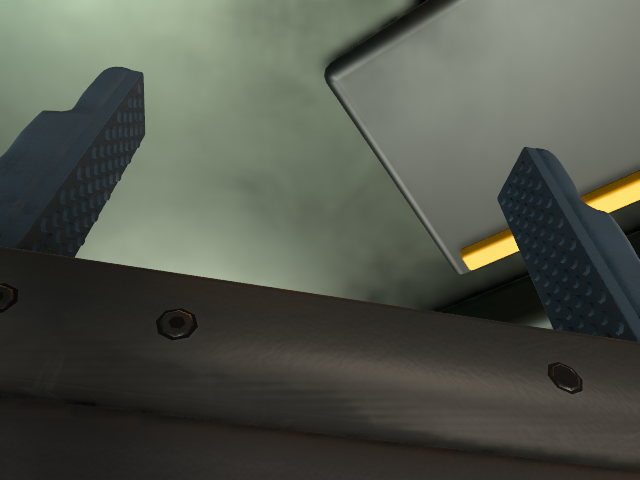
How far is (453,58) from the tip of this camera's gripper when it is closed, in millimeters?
85

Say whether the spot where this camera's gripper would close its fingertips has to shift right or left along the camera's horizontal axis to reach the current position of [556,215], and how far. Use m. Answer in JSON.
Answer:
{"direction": "right", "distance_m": 0.056}

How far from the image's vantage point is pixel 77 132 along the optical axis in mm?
107

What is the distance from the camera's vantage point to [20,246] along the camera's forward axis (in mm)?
83

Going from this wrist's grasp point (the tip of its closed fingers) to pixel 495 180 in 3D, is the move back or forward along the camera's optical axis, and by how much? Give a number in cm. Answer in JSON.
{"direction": "forward", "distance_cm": 9.4}

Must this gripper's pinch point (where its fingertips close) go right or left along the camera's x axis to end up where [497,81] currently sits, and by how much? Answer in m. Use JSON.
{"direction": "right", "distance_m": 0.070}

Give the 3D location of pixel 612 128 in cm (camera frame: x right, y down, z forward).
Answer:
(13.2, -5.0, 22.6)

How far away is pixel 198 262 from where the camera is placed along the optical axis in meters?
0.293

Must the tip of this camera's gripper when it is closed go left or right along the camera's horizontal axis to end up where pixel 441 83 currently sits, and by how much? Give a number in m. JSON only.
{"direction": "right", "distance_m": 0.046}

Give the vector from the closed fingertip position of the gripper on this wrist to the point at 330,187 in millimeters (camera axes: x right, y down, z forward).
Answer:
(1, 3, 109)

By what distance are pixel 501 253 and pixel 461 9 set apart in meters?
0.129

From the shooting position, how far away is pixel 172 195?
26.0 cm

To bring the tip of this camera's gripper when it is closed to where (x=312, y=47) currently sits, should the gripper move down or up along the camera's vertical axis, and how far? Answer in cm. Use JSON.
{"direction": "up", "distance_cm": 5.1}

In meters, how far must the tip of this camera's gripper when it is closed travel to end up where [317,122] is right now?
0.088

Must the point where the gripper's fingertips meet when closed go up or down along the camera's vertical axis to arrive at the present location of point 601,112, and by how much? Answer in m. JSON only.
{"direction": "up", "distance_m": 0.026}

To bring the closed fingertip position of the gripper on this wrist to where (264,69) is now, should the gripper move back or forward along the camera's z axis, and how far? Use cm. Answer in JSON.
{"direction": "forward", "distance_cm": 6.7}

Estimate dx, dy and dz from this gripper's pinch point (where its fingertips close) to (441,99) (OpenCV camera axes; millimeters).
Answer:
(48, -30, 65)

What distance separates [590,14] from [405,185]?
0.101 m

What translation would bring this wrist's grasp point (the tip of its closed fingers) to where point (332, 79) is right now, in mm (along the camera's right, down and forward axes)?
(1, -37, 59)

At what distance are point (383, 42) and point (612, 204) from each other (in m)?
0.141
